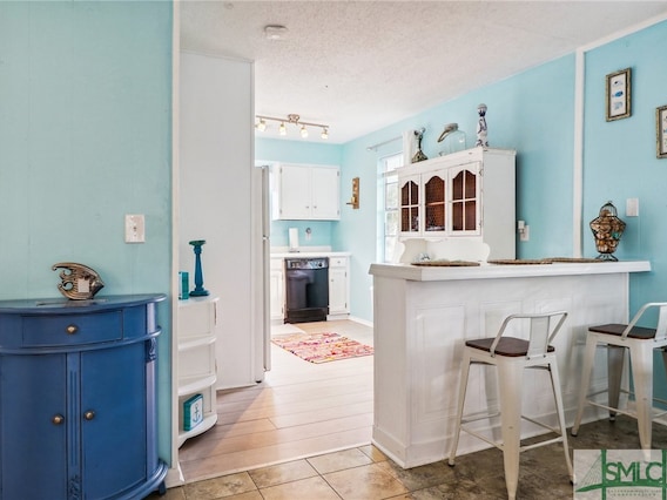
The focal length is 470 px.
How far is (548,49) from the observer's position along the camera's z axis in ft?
11.7

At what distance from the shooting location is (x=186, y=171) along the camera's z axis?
347 centimetres

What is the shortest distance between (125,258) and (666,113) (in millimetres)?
3238

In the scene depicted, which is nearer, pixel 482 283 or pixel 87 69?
pixel 87 69

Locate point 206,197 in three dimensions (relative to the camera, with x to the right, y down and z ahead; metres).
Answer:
(-0.96, -0.39, 3.54)

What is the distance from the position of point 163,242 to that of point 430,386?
4.91 ft

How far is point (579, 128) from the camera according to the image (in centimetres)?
353

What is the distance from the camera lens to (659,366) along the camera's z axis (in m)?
3.10

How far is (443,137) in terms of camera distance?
14.8ft

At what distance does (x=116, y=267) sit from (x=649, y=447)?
282cm

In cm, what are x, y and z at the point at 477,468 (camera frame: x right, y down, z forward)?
(71, 108, 237)

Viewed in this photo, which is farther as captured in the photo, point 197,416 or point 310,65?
point 310,65

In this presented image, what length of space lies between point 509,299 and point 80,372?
2.12m

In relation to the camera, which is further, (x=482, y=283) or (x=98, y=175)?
(x=482, y=283)

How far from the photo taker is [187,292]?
9.20 ft

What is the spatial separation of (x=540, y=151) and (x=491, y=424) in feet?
7.58

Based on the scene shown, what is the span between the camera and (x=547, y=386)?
279 centimetres

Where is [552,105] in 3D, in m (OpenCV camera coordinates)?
(1.71, -1.14, 3.77)

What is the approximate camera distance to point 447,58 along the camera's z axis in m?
3.69

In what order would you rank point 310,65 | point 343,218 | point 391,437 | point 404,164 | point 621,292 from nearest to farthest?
1. point 391,437
2. point 621,292
3. point 310,65
4. point 404,164
5. point 343,218

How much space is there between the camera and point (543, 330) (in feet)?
7.10

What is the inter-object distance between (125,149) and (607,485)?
8.88 ft

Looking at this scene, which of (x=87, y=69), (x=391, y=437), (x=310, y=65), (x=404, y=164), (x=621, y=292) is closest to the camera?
(x=87, y=69)
